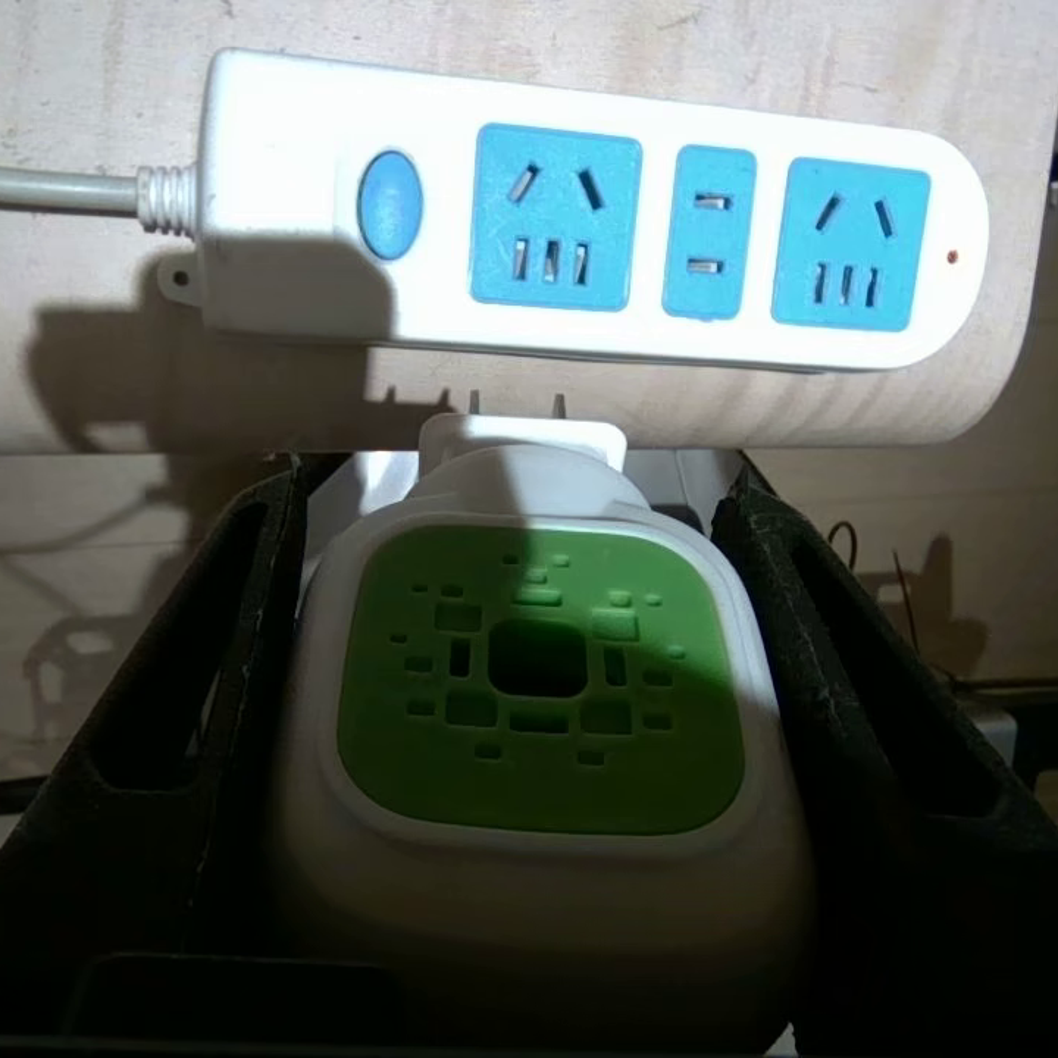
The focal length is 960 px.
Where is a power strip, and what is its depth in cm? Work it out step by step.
Pixel: (423, 210)
Edges: (561, 355), (592, 94)
Apparent span = sqrt((592 - 561)^2 + (355 - 94)^2) = 263 px
Physical span ≈ 5.2 cm
Distance from the camera = focal length * physical span / apparent span = 960 * 5.2 / 263 = 19.0 cm
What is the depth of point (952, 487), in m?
1.154
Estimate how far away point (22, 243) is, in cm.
20.6
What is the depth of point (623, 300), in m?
0.202
